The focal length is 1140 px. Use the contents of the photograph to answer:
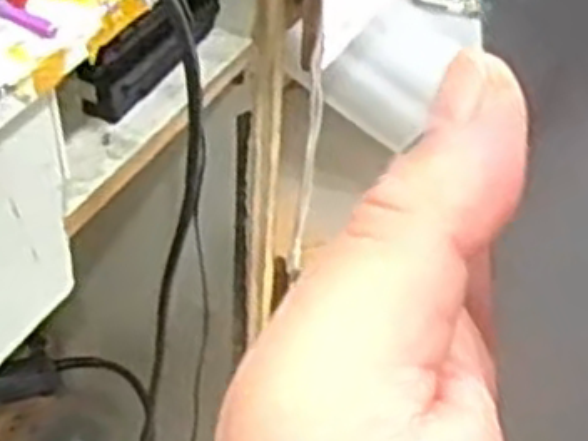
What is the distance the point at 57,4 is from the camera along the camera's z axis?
0.57 m

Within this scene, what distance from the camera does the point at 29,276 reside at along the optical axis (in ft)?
2.07

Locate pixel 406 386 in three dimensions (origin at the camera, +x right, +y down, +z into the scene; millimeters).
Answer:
(16, 24, 165)

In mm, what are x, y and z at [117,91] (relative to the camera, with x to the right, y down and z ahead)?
(-117, -86, 751)

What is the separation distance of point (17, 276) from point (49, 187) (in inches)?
2.09

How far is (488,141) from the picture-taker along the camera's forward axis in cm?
17.7

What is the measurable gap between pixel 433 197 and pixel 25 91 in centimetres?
40.3

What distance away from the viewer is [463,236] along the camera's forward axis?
0.17 metres

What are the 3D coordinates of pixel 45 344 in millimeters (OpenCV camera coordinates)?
(-264, 133, 1196)

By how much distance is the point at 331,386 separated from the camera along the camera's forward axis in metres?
0.16

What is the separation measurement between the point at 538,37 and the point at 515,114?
23mm

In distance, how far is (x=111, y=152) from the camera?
73.4 cm

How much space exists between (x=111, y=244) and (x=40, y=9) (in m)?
0.67

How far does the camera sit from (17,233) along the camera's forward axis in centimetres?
60.8

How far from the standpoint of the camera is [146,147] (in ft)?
2.45

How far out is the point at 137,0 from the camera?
0.60 metres
